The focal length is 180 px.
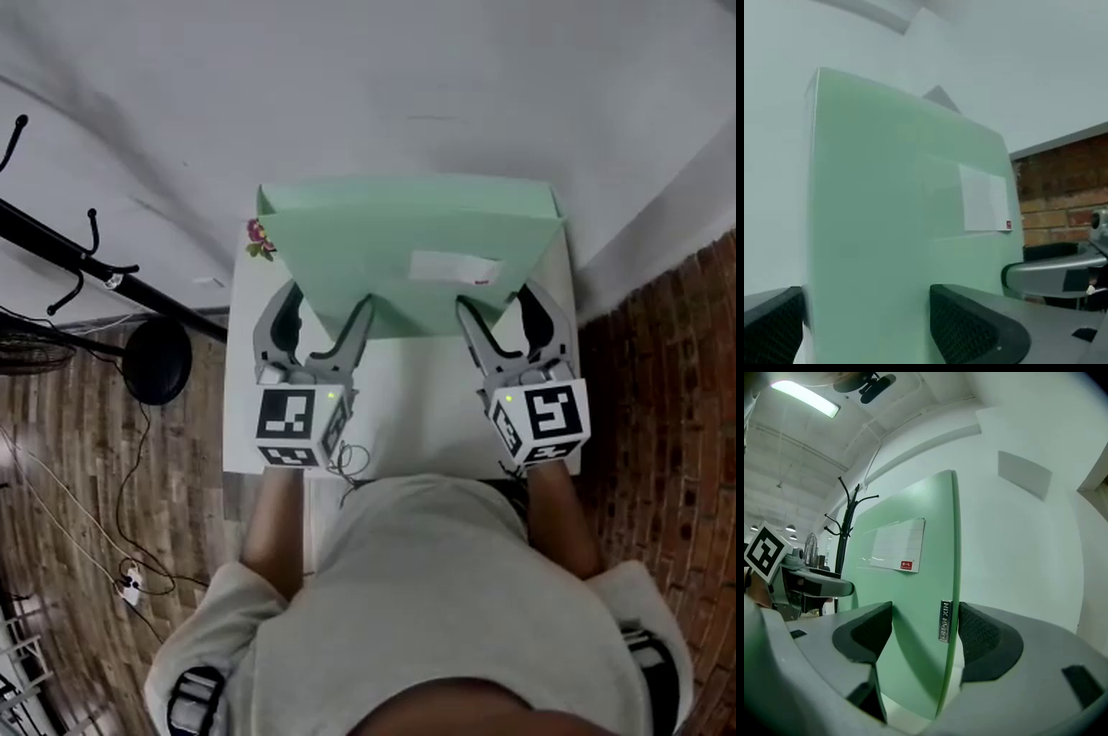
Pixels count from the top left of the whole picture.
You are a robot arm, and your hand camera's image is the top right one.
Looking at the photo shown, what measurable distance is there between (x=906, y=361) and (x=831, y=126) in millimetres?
132

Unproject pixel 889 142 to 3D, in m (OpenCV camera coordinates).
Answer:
(-0.020, -0.023, 0.103)

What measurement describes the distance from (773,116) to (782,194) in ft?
0.69

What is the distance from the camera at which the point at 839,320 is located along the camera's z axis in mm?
57

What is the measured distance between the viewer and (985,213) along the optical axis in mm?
141

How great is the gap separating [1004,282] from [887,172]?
0.13 m

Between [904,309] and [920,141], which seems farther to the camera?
[920,141]

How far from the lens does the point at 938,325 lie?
7.7 centimetres

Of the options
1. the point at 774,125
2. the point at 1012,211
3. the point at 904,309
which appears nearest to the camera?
the point at 904,309

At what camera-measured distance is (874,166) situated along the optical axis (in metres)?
0.09

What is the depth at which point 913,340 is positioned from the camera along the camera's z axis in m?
0.08

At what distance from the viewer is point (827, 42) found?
50.1 cm

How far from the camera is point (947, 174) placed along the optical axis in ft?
0.41

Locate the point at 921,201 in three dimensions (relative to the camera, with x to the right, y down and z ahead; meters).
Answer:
(-0.003, 0.011, 0.105)

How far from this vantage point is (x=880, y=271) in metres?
0.08

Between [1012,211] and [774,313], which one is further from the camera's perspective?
[1012,211]

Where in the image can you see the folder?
[883, 313]

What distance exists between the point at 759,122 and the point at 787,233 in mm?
292
